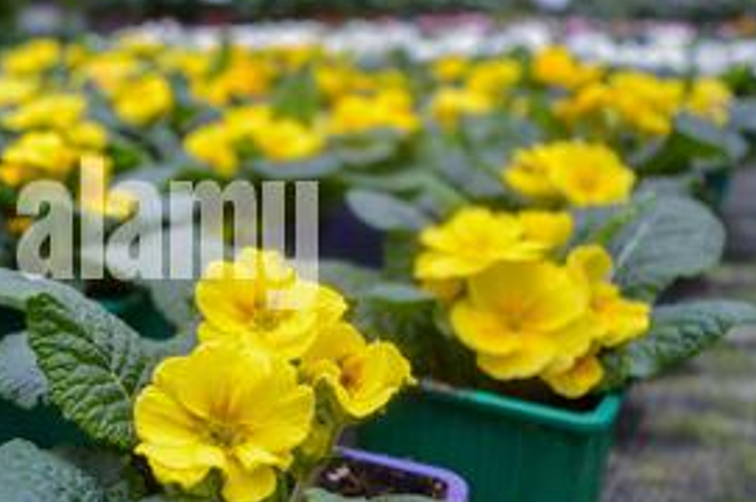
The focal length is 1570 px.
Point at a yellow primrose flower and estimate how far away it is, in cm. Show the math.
Position in the image: (224, 419)
Opposite edges: (135, 425), (313, 416)
Apparent span = √((313 − 135)² + (425 − 416)²) = 178 px
True span ≈ 4.6 cm
Depth = focal length × true span ÷ apparent span = 1570 × 4.6 ÷ 178 = 40.6 cm
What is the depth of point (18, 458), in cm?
41.9
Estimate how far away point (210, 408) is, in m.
0.40
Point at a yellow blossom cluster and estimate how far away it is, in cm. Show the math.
Position in the image: (260, 380)
Opposite edges: (152, 467), (344, 310)
Apparent span = √((344 − 152)² + (467 − 310)²) = 248 px
True span ≈ 6.4 cm
Depth = focal length × true span ÷ apparent span = 1570 × 6.4 ÷ 248 = 40.5 cm
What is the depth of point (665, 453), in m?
0.74
